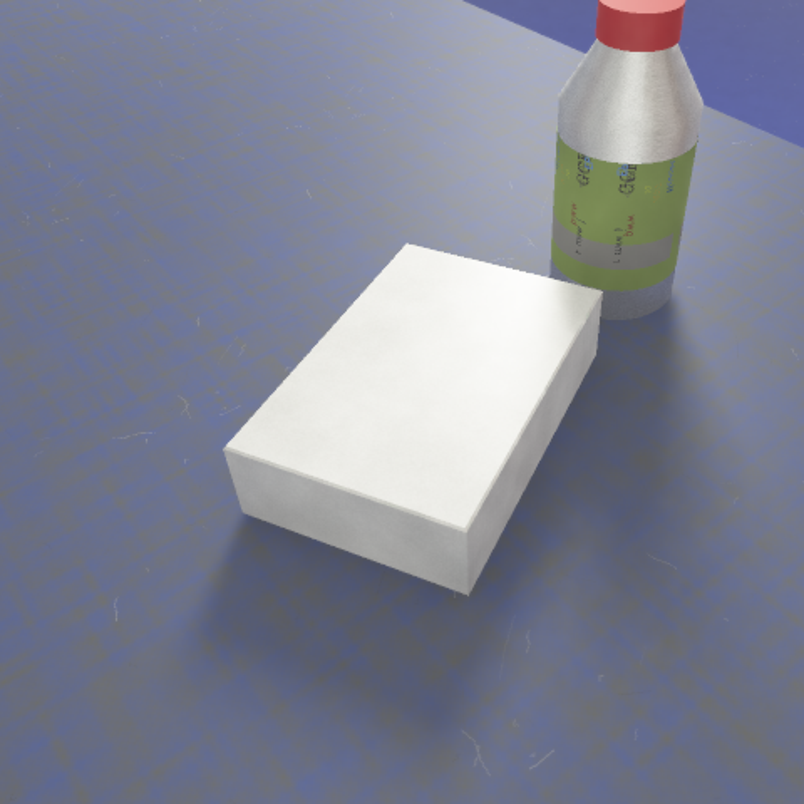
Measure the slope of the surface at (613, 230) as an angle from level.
Around 90°
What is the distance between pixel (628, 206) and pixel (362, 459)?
Around 14.4 centimeters
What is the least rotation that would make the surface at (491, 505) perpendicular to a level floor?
Around 1°
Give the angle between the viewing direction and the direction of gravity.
Around 47°
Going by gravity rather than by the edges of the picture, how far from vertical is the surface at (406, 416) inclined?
Around 90°
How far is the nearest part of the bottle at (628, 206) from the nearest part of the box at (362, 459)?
Around 2.3 centimeters
